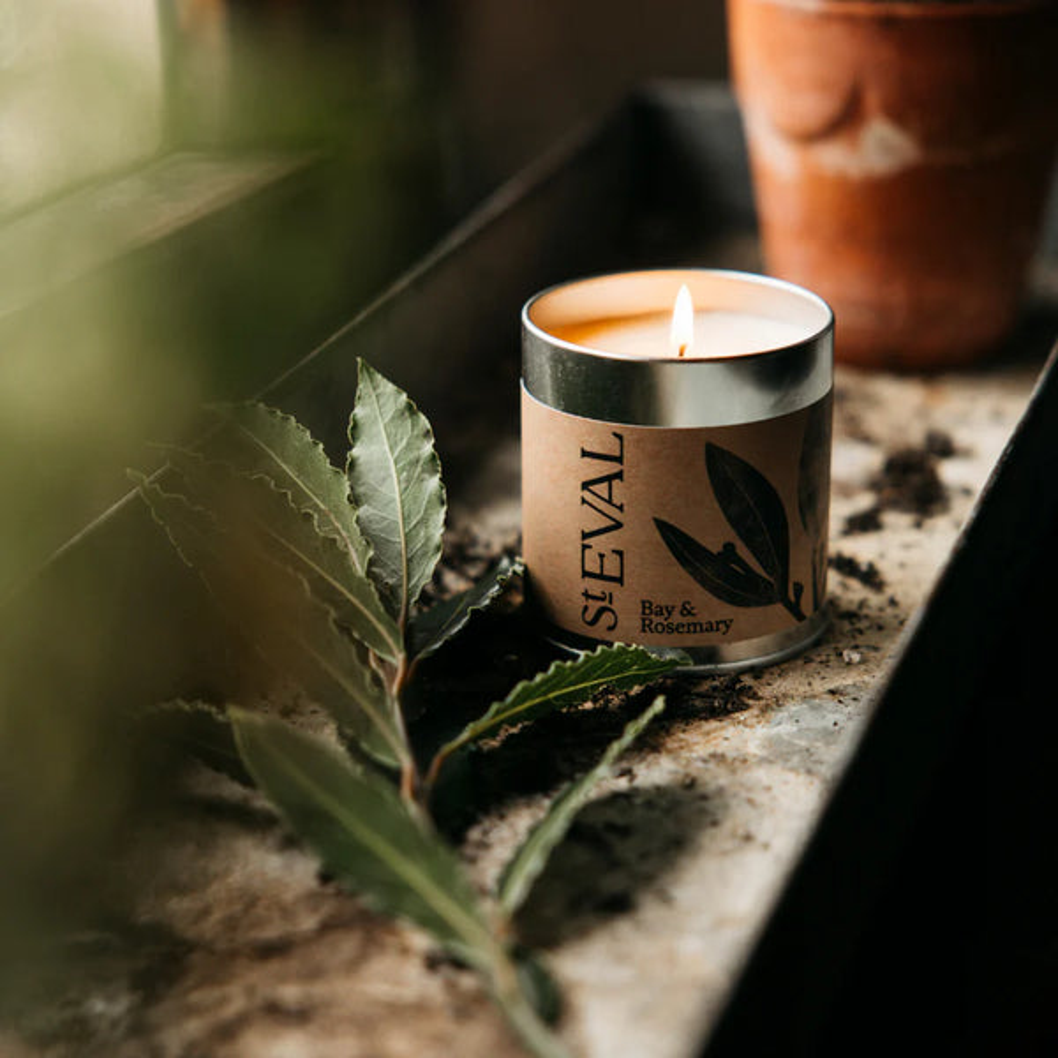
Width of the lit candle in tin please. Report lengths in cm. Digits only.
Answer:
7.3
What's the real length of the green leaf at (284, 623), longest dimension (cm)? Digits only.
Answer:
8.6
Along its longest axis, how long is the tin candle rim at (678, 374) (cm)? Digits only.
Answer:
7.2
